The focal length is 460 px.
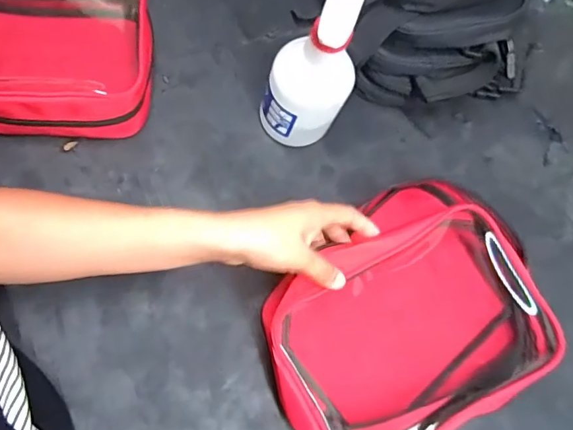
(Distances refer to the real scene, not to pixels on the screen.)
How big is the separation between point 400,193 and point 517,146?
0.522ft

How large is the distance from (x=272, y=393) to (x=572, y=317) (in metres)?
0.320

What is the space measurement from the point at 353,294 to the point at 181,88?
0.291 metres

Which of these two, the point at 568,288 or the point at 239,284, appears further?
the point at 568,288

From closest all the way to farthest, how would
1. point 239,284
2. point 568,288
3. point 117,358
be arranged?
1. point 117,358
2. point 239,284
3. point 568,288

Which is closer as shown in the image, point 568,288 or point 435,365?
point 435,365

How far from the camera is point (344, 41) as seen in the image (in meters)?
0.370

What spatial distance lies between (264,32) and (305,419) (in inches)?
16.80

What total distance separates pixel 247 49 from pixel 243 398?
1.268ft

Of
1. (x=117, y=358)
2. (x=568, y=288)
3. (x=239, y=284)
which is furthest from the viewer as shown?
(x=568, y=288)

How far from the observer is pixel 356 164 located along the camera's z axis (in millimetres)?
523

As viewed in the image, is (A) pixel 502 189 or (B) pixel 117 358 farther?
(A) pixel 502 189

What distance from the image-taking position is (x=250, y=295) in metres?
0.449

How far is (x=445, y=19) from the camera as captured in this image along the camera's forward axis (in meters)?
0.480

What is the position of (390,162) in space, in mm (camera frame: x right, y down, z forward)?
(109, -58, 535)

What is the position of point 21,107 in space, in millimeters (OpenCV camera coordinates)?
(-254, -103, 396)

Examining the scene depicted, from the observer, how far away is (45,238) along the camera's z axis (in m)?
0.317

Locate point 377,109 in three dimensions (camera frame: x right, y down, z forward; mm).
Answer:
(99, -122, 554)

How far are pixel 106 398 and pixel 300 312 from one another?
193 mm

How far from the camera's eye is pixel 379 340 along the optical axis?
0.428m

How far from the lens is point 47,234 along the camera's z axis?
1.039 ft

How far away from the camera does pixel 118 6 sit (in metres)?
0.494

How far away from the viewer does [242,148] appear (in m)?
0.502
